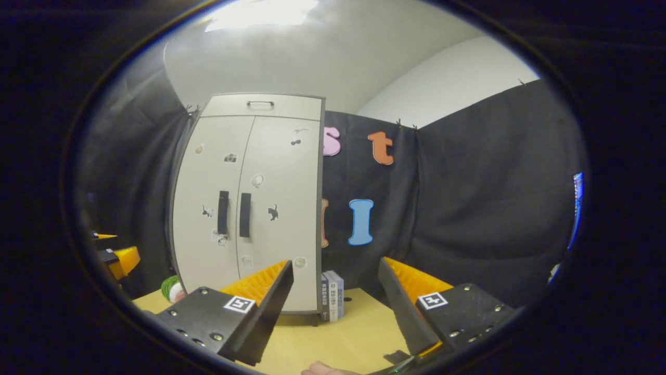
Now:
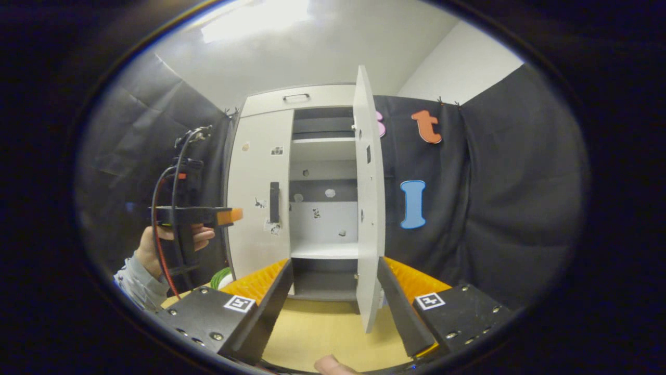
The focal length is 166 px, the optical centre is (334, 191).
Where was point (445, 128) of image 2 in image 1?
[399, 150]
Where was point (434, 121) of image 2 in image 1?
[389, 142]
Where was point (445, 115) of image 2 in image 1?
[401, 138]
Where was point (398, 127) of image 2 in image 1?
[353, 146]
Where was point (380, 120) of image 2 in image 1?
[336, 137]
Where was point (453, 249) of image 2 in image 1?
hidden
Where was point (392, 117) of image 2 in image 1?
[348, 136]
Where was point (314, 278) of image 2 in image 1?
hidden
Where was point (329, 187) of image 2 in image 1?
hidden
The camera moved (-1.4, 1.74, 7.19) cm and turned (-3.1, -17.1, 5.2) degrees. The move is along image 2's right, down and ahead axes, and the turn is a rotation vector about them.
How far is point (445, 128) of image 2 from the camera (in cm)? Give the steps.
Same point in image 1: (399, 150)
Lens distortion: too large to triangulate
Depth by eye ≈ 78.2 cm
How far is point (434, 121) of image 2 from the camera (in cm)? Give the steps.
Same point in image 1: (389, 142)
Lens distortion: too large to triangulate
Depth by eye ≈ 80.8 cm
